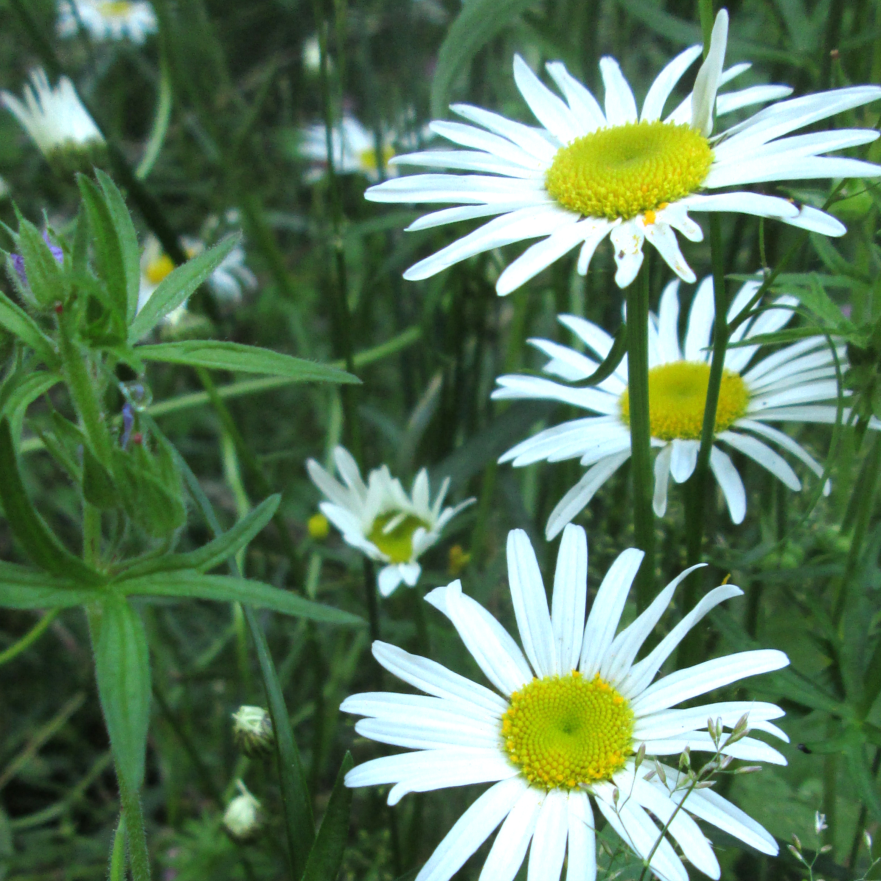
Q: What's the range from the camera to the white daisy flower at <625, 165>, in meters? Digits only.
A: 0.152
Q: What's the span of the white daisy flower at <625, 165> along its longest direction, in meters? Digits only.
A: 0.047
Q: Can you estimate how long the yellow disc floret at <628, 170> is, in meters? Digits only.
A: 0.016
